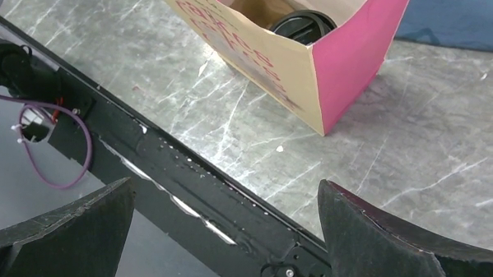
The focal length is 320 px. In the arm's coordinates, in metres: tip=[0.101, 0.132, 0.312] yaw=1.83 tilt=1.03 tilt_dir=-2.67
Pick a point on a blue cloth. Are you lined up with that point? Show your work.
Blue cloth: at (449, 10)
Spot straight below the gripper: (308, 187)
Offset right in the picture ~ 0.181 m
Offset up in the picture ~ 0.224 m
Picture right, in the arm's axes = (cos(yaw), sin(yaw)) = (cos(1.83), sin(1.83)) = (-0.256, 0.967)
Picture up, in the arm's axes = (-sin(yaw), cos(yaw)) = (-0.967, -0.256)
Move = offset right * picture right + offset up * picture up = 0.181 * (-0.256, 0.967) + 0.224 * (-0.967, -0.256) = (-0.263, 0.118) m
Goal = tip + move = (0.101, 0.132) + (-0.263, 0.118) = (-0.162, 0.250) m
Distance to move = sqrt((-0.263)**2 + 0.118**2) = 0.288 m
Lined up (within 0.02 m)? 0.288 >= 0.02, so no
